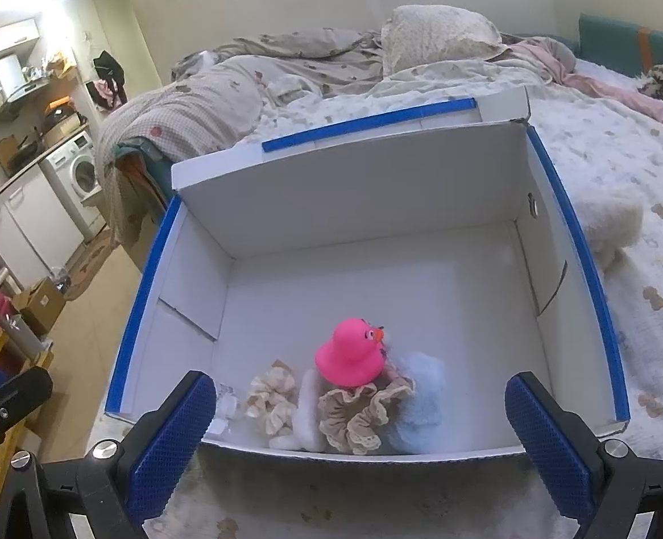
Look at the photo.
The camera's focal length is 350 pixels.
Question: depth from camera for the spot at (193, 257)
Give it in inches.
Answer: Looks like 13.8 inches.

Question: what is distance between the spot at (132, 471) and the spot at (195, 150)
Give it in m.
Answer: Roughly 0.681 meters.

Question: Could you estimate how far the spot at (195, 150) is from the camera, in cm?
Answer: It's about 63.7 centimeters away.

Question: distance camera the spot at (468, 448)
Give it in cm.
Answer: 22.7 centimeters from the camera.

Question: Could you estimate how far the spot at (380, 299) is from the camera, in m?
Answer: About 0.327 meters from the camera.

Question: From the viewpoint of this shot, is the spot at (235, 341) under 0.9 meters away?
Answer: Yes

